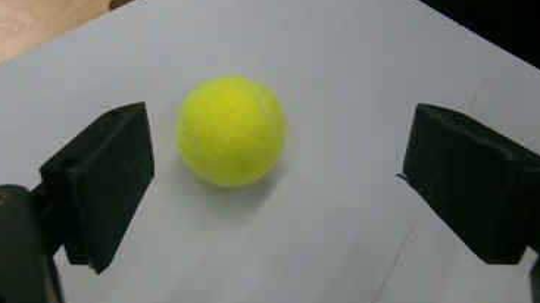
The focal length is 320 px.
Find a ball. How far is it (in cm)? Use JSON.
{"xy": [231, 130], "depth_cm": 16.7}
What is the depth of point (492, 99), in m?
0.313
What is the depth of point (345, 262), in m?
0.204
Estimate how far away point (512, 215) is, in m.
0.070
